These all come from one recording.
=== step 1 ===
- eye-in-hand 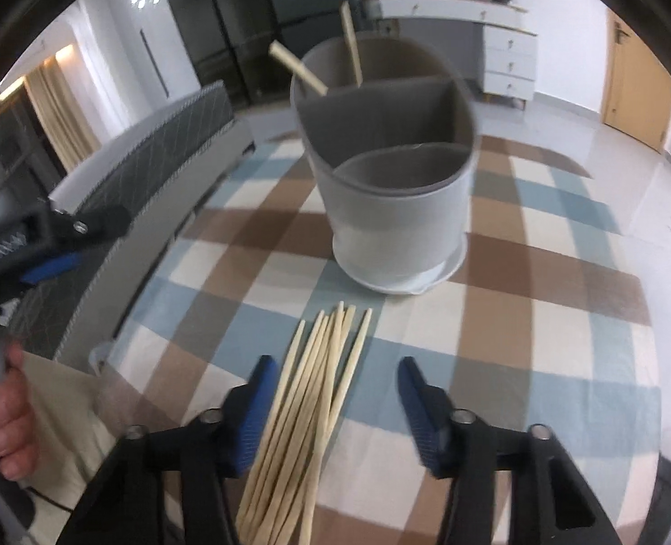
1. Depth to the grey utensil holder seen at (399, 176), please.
Approx. 15.5 cm
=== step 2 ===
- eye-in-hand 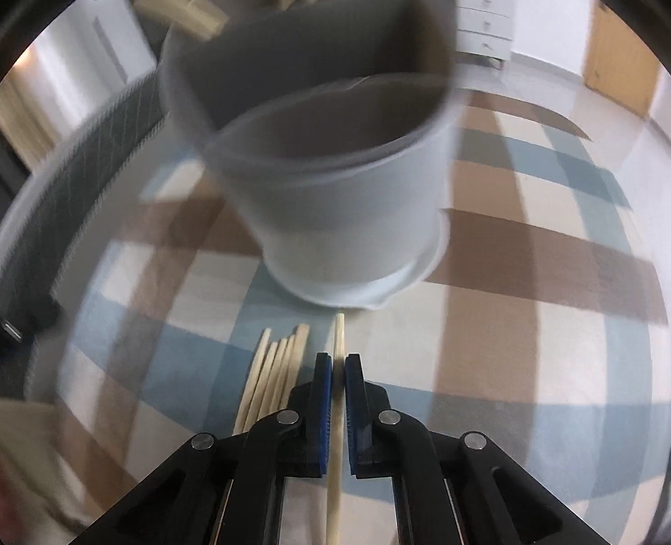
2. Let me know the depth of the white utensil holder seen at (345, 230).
Approx. 9.4 cm
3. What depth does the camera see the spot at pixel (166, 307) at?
Approx. 18.4 cm
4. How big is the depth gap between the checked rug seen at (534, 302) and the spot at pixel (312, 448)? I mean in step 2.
Approx. 7.3 cm
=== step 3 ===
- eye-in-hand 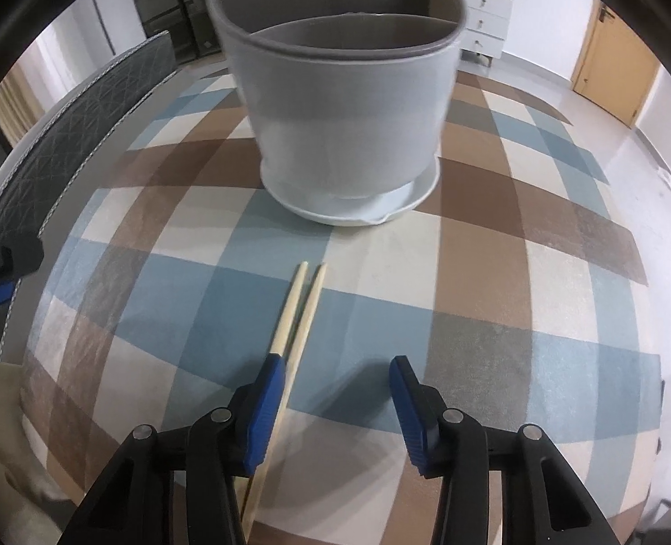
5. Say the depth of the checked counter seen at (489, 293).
Approx. 13.6 cm
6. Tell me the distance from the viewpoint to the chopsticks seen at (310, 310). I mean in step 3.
Approx. 13.7 cm
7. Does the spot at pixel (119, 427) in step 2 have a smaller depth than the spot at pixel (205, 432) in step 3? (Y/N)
N
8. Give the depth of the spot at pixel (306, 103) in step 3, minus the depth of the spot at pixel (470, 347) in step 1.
-9.1 cm
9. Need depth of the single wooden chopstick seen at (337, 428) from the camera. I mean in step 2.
Approx. 11.9 cm
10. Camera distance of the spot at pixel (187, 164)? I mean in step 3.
Approx. 20.9 cm
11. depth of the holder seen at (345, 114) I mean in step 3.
Approx. 9.0 cm
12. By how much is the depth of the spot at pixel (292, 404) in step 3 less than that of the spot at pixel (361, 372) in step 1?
6.8 cm
